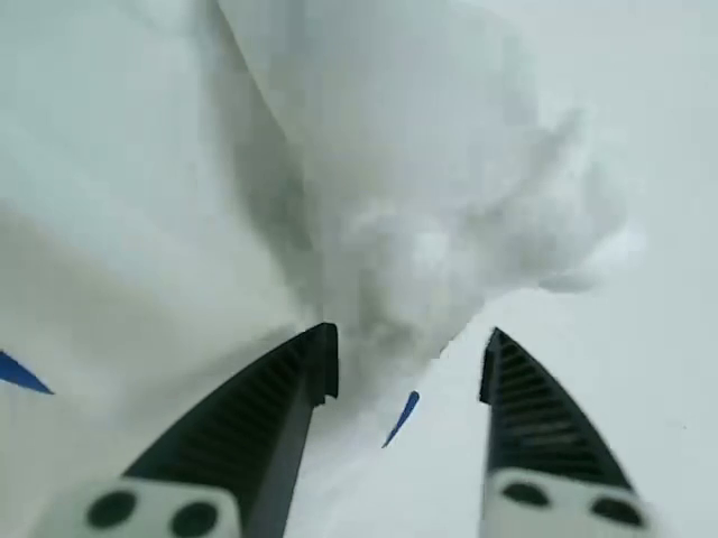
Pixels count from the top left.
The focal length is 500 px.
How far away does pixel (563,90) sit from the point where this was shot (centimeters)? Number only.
18.5
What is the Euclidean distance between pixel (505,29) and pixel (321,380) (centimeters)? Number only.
13.3
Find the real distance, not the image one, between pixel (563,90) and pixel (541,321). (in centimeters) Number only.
8.9
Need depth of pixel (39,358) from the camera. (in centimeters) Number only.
16.7
